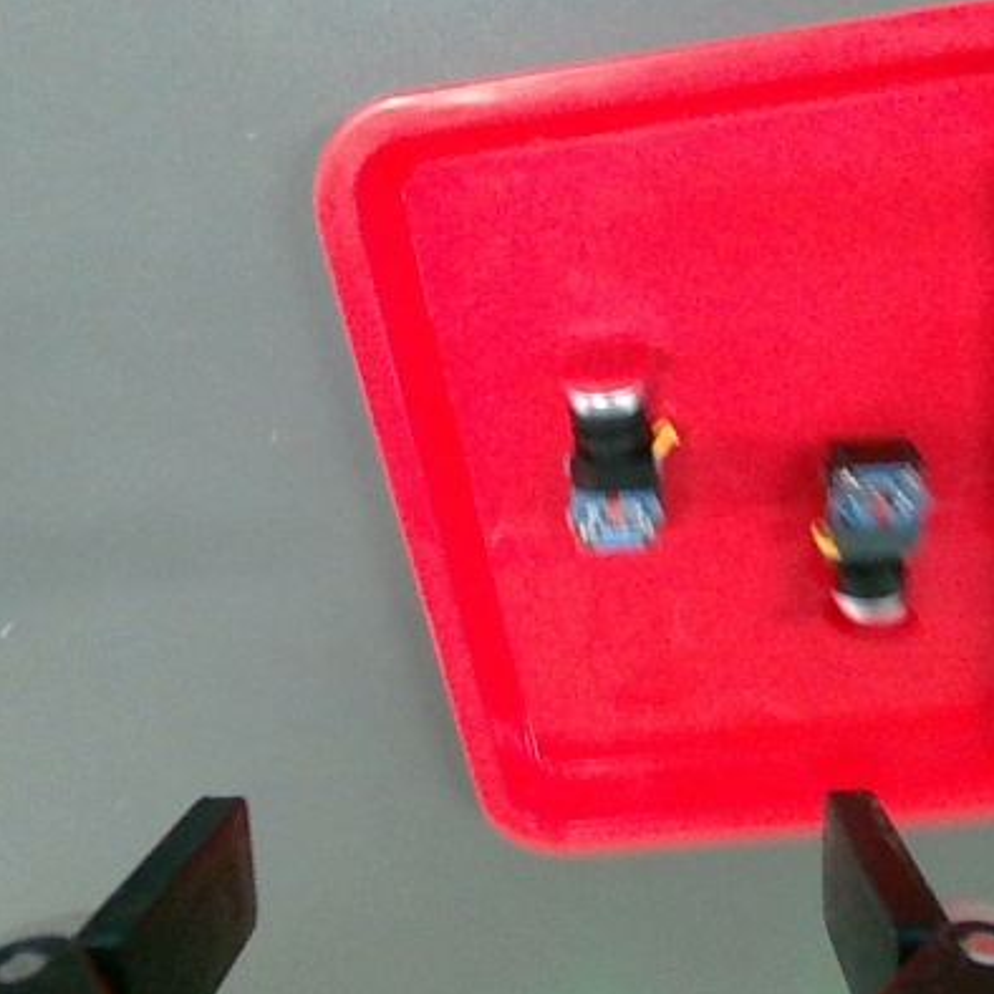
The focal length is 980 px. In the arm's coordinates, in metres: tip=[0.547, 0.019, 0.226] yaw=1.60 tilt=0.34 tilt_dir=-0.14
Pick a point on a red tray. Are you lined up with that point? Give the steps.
Red tray: at (843, 230)
Going straight down, the gripper lands at: (605, 426)
Offset right in the image ≈ 0.084 m
Offset up in the image ≈ 0.064 m
Image right, in the arm's axes = (cos(yaw), sin(yaw)) = (cos(1.60), sin(1.60)) = (-0.029, 1.000)
Image up, in the arm's axes = (-sin(yaw), cos(yaw)) = (-1.000, -0.029)
Move = offset right * image right + offset up * image up = 0.084 * (-0.029, 1.000) + 0.064 * (-1.000, -0.029) = (-0.066, 0.082) m
New position = tip + move = (0.547, 0.019) + (-0.066, 0.082) = (0.481, 0.101) m
Distance to move = sqrt((-0.066)^2 + 0.082^2) = 0.105 m
Lined up (within 0.02 m)? 0.105 >= 0.02, so no
